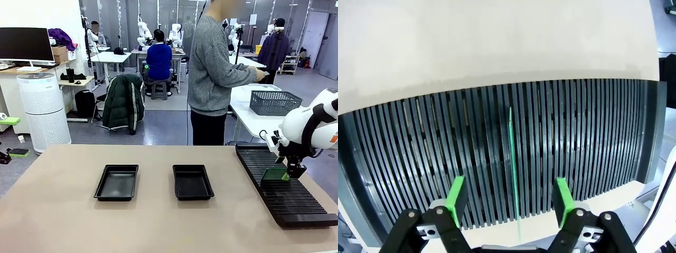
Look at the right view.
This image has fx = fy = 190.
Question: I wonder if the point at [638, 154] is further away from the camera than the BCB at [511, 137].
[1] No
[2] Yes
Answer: 2

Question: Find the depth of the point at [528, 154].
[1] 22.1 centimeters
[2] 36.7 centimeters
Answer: 1

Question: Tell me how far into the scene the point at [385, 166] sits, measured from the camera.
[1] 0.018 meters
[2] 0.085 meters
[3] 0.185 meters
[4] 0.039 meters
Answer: 3

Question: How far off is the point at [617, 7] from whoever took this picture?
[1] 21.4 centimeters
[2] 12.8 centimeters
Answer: 1

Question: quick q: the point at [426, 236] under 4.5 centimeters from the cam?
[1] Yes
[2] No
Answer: 2

